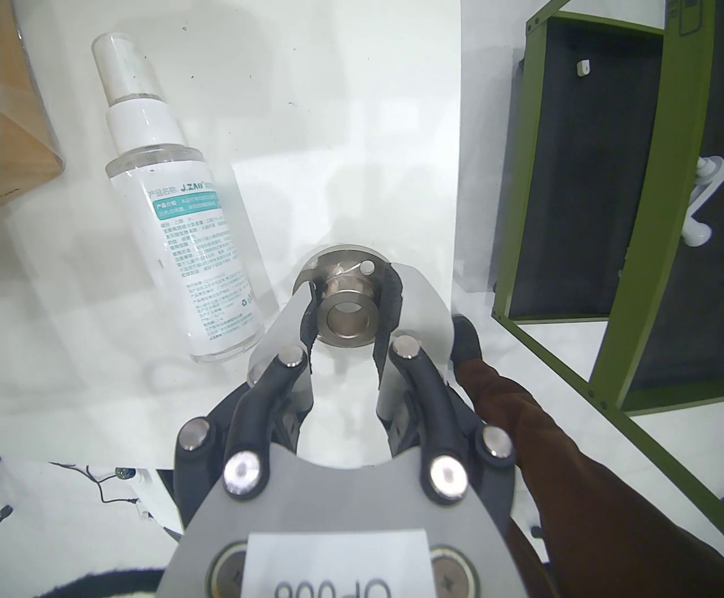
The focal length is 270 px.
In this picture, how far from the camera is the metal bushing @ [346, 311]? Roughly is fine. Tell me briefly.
The metal bushing @ [346, 311] appears at a camera distance of 5 in.
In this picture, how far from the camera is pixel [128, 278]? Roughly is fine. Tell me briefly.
Pixel [128, 278] appears at a camera distance of 6 in.
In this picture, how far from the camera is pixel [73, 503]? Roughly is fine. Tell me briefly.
Pixel [73, 503] appears at a camera distance of 44 in.
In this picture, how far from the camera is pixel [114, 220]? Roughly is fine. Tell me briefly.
Pixel [114, 220] appears at a camera distance of 6 in.
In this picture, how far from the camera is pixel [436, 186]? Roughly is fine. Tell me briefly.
Pixel [436, 186] appears at a camera distance of 5 in.
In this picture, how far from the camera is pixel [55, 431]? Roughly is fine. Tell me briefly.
Pixel [55, 431] appears at a camera distance of 8 in.
